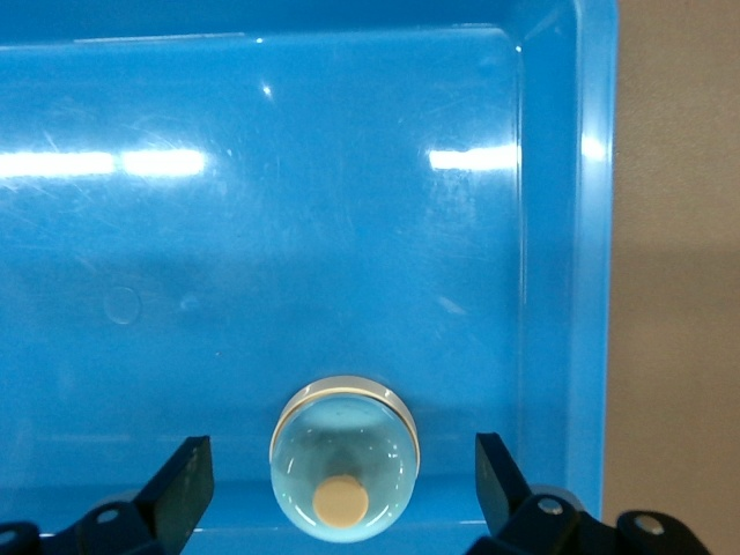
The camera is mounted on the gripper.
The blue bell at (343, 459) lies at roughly seventeen centimetres from the camera.
